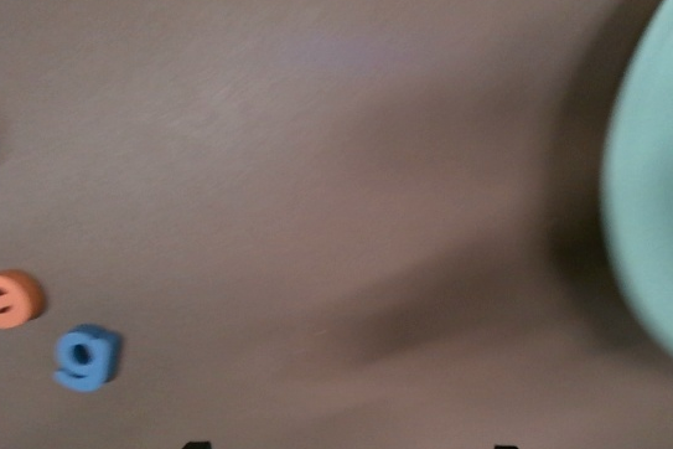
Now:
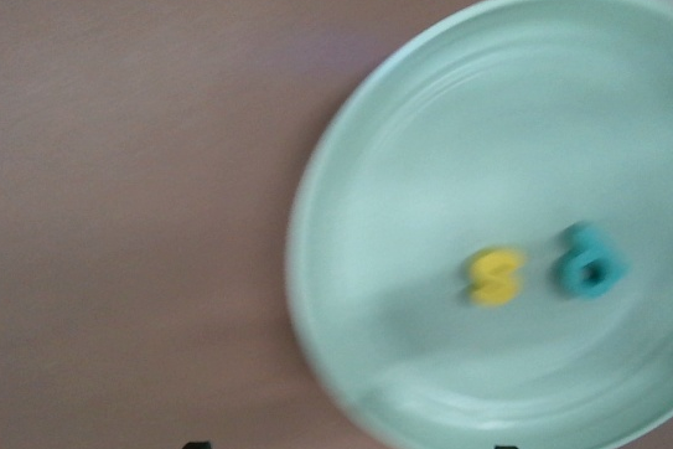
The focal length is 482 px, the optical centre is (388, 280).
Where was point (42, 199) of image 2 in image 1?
[325, 154]
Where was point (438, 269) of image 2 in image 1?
out of view
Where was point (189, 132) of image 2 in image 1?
[471, 58]
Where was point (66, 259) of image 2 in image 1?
[344, 215]
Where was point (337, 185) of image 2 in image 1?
[647, 82]
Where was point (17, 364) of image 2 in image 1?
[295, 332]
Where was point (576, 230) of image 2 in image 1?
out of view
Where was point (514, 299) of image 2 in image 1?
out of view
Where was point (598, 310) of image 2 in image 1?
out of view
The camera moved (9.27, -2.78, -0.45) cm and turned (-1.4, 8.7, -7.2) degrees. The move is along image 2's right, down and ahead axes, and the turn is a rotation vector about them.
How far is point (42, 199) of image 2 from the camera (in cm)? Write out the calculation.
Same point in image 1: (325, 154)
Lens distortion: small
Corrected for the turn = (325, 154) rotated by (1.4, -8.7, 7.2) degrees = (266, 126)
Shift in x = 266 - 42 = 224 px
Pixels from centre = 266 - 388 = -122 px
Depth = (focal length × move right - pixels from centre × move ahead) / shift = (482 × 9.27 - (-122) × (-0.45)) / 224 = (4468.14 - 54.9) / 224 = 4413.24 / 224 = 19.7 cm
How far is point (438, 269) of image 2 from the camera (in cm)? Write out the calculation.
Same point in image 1: out of view, so can't triangulate
Depth ≈ 20.9 cm
